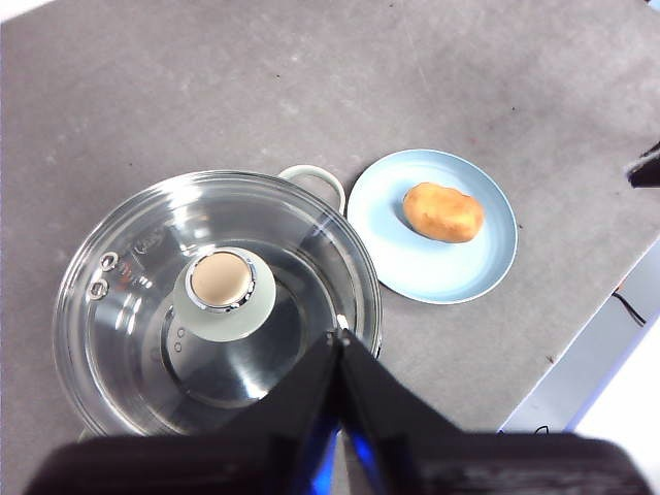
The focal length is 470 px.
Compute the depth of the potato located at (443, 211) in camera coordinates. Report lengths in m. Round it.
I'd estimate 0.51 m.
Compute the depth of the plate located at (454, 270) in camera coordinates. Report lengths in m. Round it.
I'd estimate 0.54 m.
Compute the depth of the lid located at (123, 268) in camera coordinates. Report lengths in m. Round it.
I'd estimate 0.38 m.
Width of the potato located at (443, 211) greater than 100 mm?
No.
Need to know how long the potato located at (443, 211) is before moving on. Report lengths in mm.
Looks like 90 mm.
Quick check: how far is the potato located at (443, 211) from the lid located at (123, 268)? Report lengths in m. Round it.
approx 0.32 m
